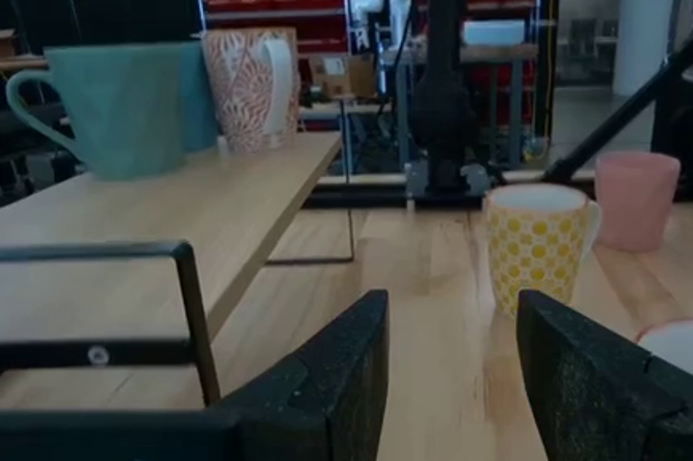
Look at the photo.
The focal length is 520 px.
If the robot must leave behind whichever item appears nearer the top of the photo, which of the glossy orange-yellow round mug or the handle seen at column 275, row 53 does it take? the glossy orange-yellow round mug
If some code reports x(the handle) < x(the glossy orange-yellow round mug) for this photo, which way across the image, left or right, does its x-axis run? right
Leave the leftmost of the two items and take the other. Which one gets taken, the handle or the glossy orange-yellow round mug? the glossy orange-yellow round mug
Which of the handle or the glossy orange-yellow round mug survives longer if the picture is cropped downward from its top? the glossy orange-yellow round mug
